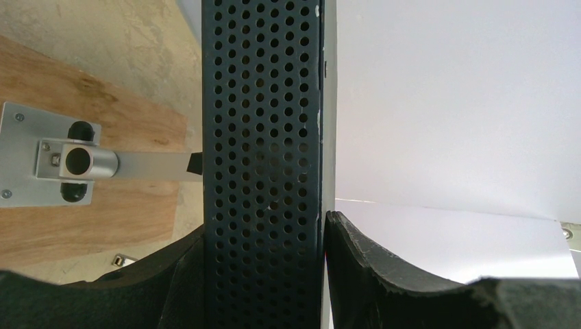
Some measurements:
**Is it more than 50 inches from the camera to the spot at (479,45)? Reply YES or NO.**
NO

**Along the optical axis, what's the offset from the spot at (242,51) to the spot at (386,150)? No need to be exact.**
Behind the spot at (242,51), at a greater camera distance, sits the spot at (386,150), by 27 inches.

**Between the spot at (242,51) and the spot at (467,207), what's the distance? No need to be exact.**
Taking depth into account, the spot at (242,51) and the spot at (467,207) are 41 inches apart.

